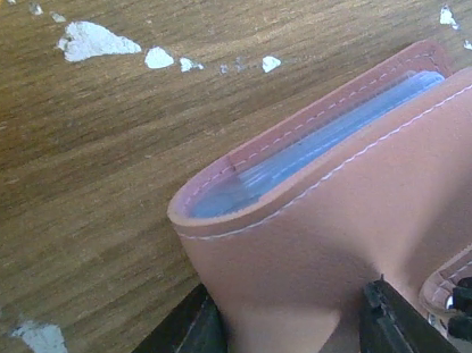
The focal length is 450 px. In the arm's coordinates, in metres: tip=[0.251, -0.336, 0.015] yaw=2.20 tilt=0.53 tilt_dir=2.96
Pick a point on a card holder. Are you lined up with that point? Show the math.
Card holder: at (412, 201)
Where the gripper would land: (291, 309)
Gap right in the image ≈ 0.022 m
Gap up in the image ≈ 0.024 m
Image right, in the arm's axes = (cos(yaw), sin(yaw)) = (cos(2.20), sin(2.20)) = (-0.589, 0.808)
Image up, in the arm's axes = (-sin(yaw), cos(yaw)) = (-0.808, -0.589)
Move = gap right × image right + gap up × image up = 0.022 × (-0.589, 0.808) + 0.024 × (-0.808, -0.589) = (-0.032, 0.004) m
Target = tip + move = (0.251, -0.336) + (-0.032, 0.004) = (0.219, -0.332) m
Distance to move = √((-0.032)² + 0.004²) = 0.032 m
Lined up (within 0.02 m)? 0.032 ≥ 0.02, so no
